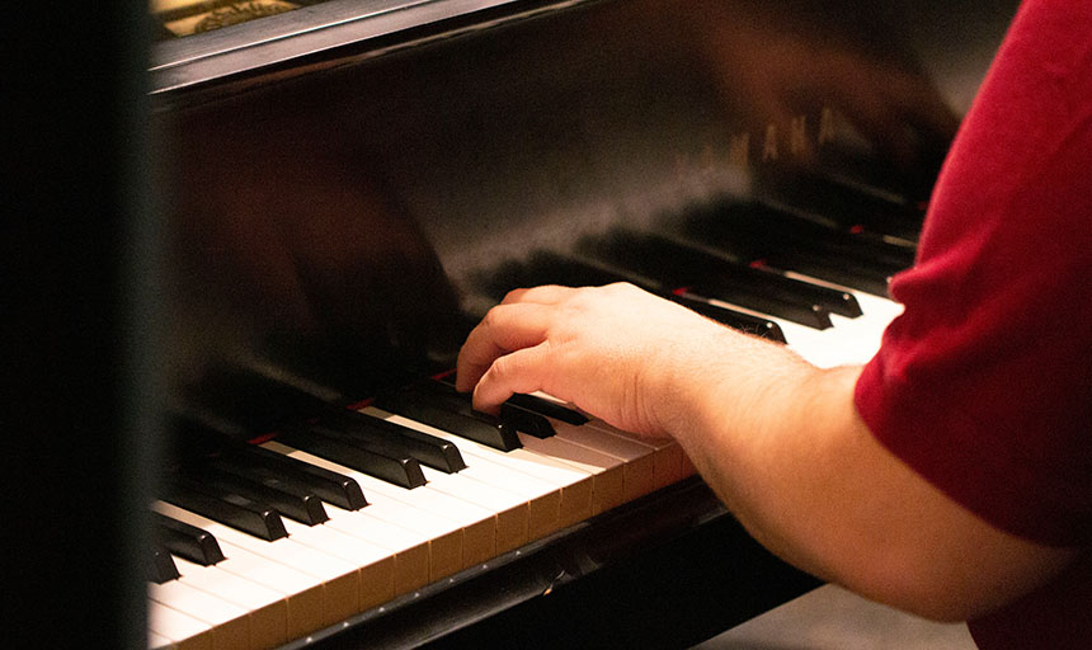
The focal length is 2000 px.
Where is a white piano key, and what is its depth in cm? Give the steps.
Position in the image: (527, 466)
Edges: (370, 408), (591, 499)
Apparent size = √((591 - 370)² + (499 - 408)²) = 239 px
Real size ≈ 12.0 cm
Distance = focal length · real size / apparent size = 2000 · 12.0 / 239 = 100.4 cm
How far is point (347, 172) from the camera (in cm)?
104.1
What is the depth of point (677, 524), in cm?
104.4
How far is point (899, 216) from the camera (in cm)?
136.3
